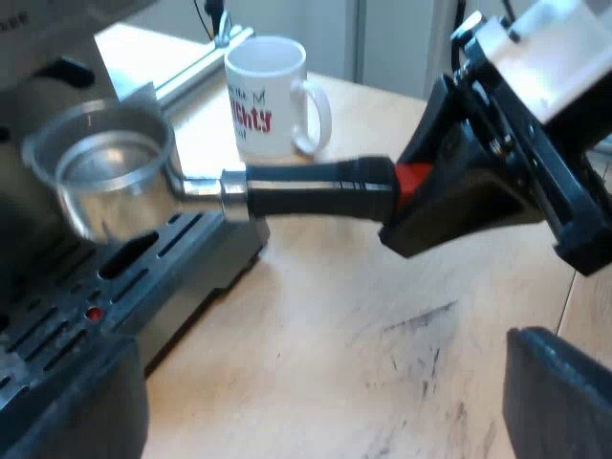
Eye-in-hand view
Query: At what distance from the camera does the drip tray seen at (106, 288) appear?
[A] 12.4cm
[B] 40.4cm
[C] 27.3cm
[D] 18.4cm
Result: [B]
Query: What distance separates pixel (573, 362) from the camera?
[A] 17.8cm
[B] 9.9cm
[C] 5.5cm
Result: [B]
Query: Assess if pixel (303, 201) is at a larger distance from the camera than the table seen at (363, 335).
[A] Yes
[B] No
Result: [B]
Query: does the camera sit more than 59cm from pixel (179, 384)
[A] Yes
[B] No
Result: [B]
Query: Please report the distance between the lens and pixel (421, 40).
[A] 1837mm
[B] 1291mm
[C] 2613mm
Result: [B]
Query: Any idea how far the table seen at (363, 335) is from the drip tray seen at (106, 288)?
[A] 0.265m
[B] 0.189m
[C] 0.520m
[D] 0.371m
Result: [B]
